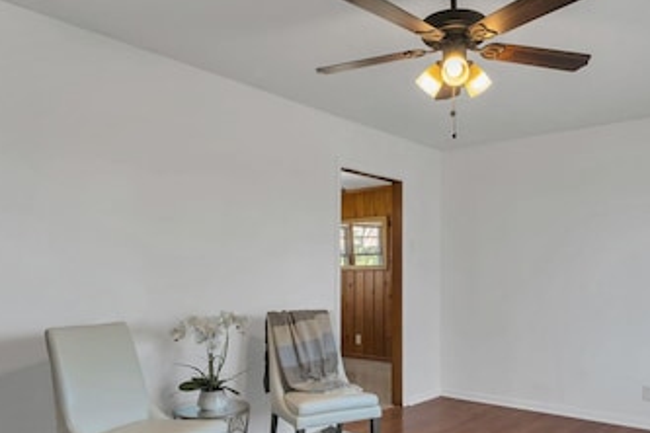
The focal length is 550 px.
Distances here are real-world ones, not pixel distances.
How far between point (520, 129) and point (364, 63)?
260 cm

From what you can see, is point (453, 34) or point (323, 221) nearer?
point (453, 34)

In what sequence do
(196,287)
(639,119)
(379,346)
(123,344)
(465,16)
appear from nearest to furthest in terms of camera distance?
(465,16) → (123,344) → (196,287) → (639,119) → (379,346)

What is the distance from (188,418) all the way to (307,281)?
1559 millimetres

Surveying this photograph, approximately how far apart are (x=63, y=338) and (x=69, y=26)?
1.64m

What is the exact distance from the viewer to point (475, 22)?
2.36 meters

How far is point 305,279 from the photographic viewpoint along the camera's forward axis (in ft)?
14.0

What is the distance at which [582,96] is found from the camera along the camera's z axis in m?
3.81

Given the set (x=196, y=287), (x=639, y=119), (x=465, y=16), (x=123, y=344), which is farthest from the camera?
(x=639, y=119)

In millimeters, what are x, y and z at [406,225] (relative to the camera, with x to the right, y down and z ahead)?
(797, 97, 5187)

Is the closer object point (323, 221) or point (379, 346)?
point (323, 221)

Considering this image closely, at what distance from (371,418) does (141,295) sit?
1528mm

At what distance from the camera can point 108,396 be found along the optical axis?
2690 mm

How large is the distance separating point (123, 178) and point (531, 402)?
3.77m

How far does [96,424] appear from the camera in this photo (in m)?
2.60

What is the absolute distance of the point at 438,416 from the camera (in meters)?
4.52

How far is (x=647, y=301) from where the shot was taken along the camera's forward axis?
13.5ft

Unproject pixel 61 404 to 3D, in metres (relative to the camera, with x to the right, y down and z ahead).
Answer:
(-1.14, 0.84, 2.51)

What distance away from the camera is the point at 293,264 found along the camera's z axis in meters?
4.20

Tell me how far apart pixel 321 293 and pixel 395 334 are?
1.08m

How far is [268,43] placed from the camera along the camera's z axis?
10.7 feet

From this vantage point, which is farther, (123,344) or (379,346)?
(379,346)

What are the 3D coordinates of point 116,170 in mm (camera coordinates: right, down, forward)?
(-1141, -236, 3311)
